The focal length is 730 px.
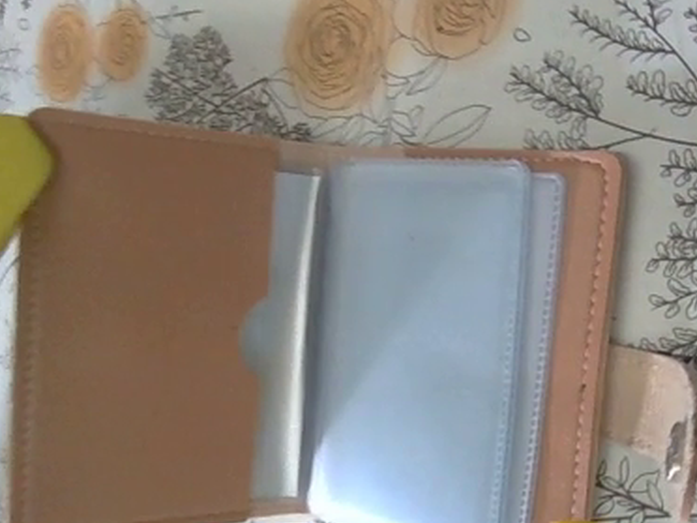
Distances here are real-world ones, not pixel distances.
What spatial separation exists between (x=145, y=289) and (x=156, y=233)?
1.4 cm

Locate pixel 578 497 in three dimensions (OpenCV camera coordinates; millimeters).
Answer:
(52, 53, 160)

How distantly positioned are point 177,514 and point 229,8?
0.154 m

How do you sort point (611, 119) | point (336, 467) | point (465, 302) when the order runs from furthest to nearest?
point (336, 467) > point (465, 302) > point (611, 119)

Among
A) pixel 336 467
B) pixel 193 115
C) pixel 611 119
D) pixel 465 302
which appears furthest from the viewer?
pixel 193 115

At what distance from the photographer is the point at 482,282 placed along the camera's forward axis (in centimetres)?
17.6

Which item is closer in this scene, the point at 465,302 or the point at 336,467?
the point at 465,302

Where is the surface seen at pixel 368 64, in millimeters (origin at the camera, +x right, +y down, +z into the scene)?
(6, -54, 203)

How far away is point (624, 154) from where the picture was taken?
6.10 inches

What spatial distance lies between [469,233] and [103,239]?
87mm

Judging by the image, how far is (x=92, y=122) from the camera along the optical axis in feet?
0.575

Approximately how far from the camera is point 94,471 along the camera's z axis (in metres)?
0.181

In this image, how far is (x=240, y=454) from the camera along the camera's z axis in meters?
0.197

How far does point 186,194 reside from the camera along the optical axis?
18.5 centimetres

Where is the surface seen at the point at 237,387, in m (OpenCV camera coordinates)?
(-0.029, 0.033, 0.196)

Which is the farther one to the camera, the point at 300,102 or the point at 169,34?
the point at 169,34

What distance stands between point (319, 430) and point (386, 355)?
0.032m

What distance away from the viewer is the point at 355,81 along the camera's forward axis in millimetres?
206

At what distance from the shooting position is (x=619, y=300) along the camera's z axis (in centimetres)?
15.5

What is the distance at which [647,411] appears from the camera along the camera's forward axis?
0.151 m

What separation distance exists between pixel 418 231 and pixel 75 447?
0.098m

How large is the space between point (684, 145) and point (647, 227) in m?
0.019

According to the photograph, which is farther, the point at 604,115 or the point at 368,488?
the point at 368,488
